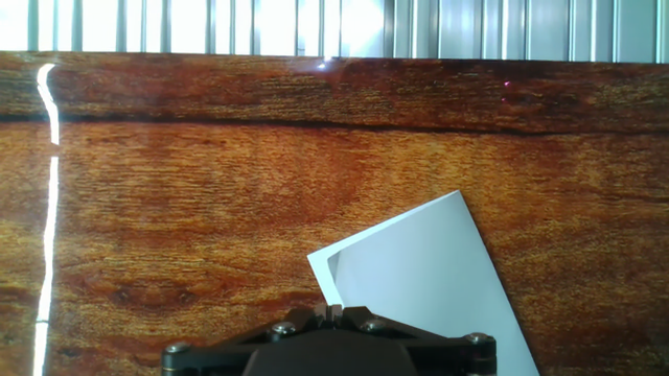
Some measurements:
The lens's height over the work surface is 16.7 inches.
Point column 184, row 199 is 0.0 inches above the work surface.
